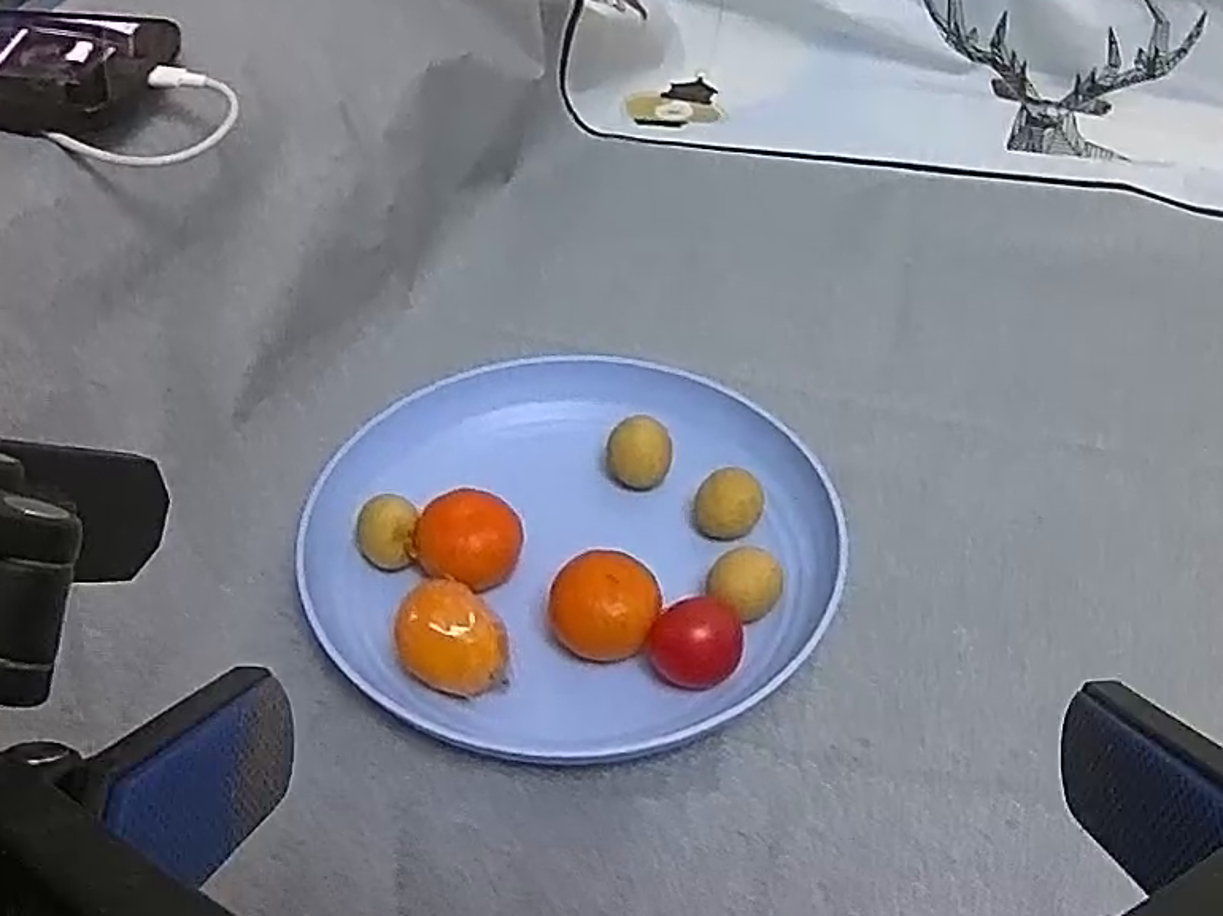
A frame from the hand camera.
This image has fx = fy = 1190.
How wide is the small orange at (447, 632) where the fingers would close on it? About 38 mm
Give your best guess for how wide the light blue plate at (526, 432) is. About 198 mm
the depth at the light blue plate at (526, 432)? About 486 mm
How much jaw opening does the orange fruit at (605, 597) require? About 37 mm
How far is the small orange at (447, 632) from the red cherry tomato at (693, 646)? About 81 mm
